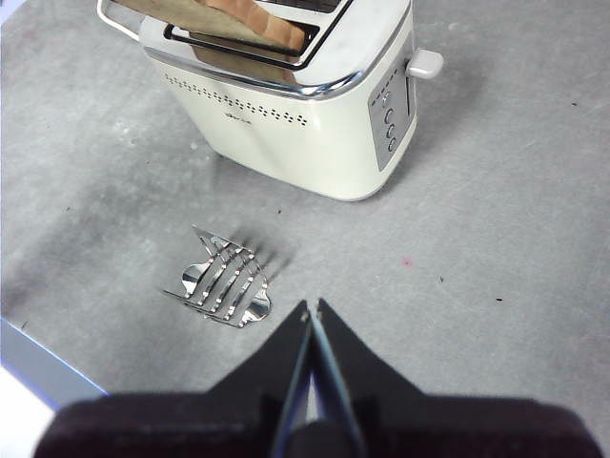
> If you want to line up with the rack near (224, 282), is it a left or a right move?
left
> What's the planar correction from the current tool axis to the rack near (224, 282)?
97 millimetres left, then 154 millimetres down
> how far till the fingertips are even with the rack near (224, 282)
311 millimetres
